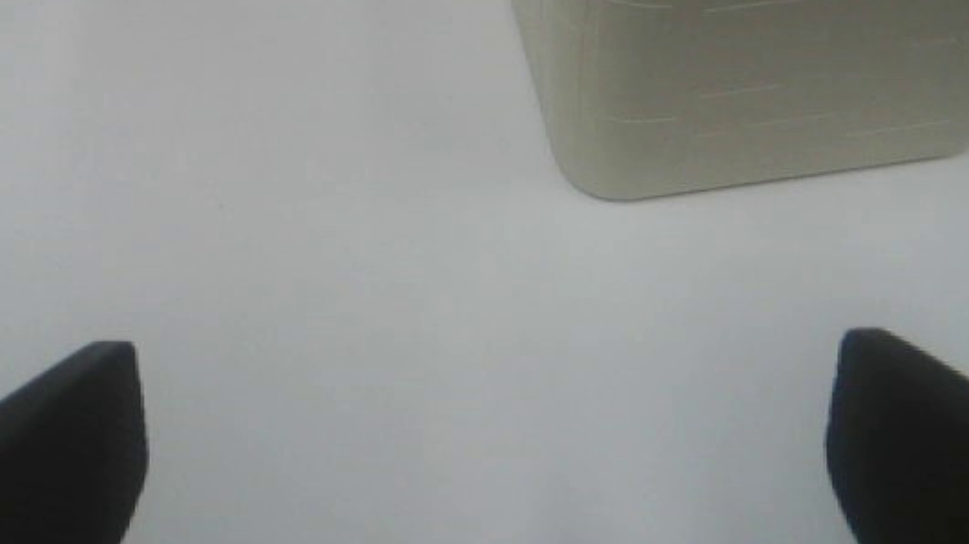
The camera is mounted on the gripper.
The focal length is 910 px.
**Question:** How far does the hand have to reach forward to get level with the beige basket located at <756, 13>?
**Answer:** To be level with the beige basket located at <756, 13>, the gripper must still advance 9.3 inches.

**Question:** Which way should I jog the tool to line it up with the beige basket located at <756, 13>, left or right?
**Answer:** Relative to the gripper, the beige basket located at <756, 13> is on the right.

